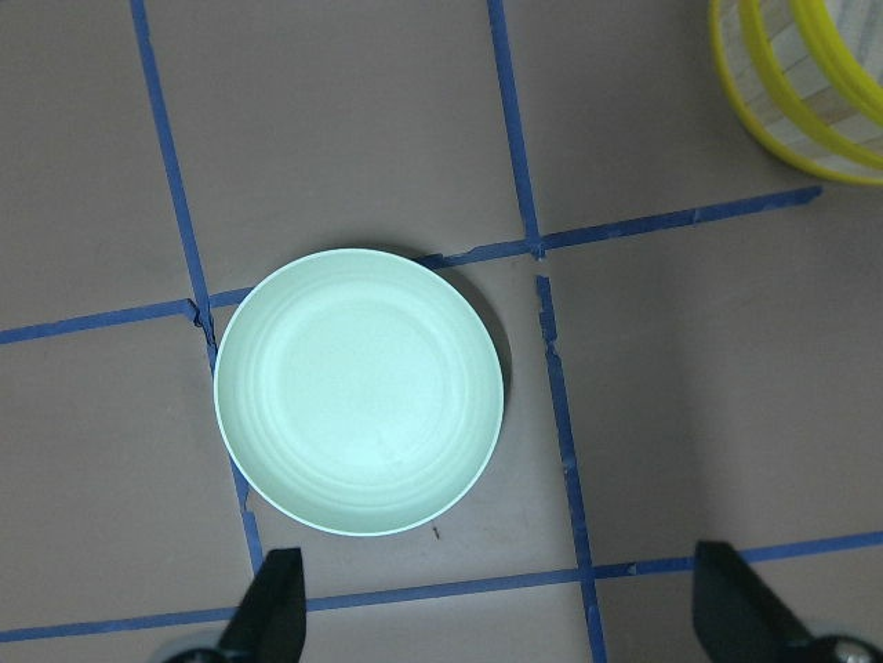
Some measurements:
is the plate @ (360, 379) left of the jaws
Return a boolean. true
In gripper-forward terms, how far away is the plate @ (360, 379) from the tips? 29.6 cm
